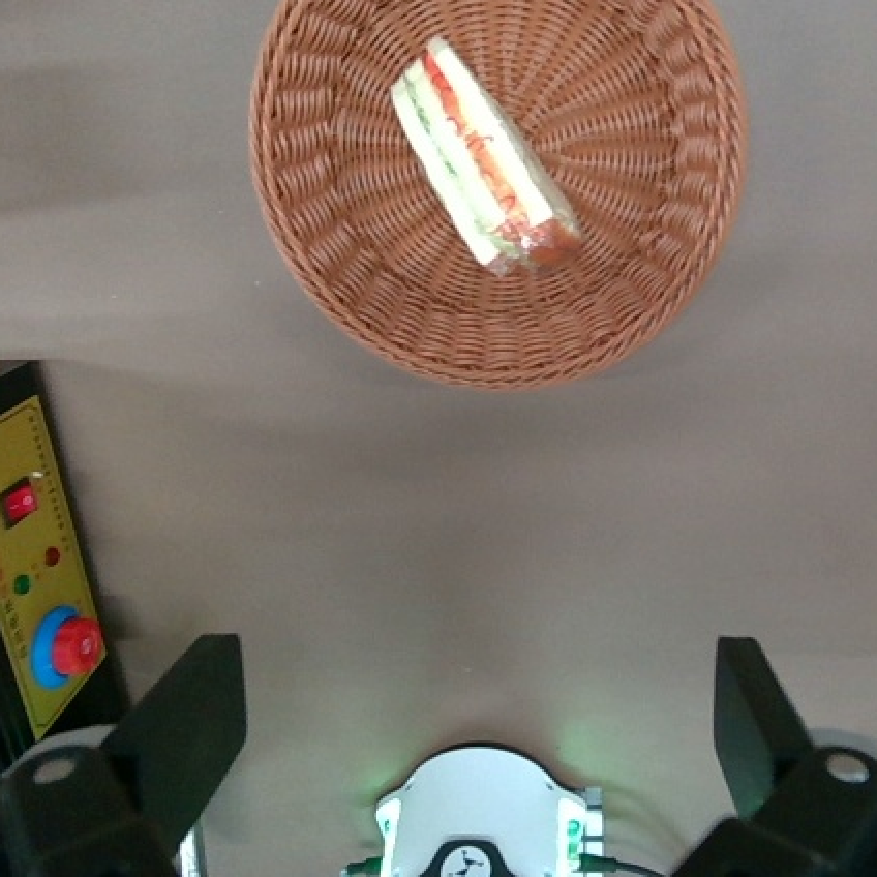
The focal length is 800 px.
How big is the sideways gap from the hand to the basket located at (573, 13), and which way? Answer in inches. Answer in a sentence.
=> Measured sideways from the fingers, the position of the basket is 1.2 in right.
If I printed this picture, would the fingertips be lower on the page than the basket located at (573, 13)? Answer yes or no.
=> Yes.
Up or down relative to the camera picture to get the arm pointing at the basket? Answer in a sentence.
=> For the fingers to point right at the basket, the wrist-cam view says move up.
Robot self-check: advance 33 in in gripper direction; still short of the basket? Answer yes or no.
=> No
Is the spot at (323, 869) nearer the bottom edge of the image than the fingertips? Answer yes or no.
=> Yes.
